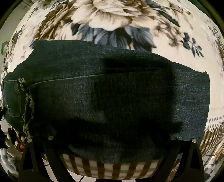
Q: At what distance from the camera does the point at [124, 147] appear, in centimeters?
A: 11.7 centimeters.
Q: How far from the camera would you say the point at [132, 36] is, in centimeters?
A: 12.9 centimeters.
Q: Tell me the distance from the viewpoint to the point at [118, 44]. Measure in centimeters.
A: 13.2 centimeters.
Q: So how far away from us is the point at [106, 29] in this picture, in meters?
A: 0.131 meters.
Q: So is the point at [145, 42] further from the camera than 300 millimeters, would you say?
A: No.
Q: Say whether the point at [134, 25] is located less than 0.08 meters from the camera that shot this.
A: No.
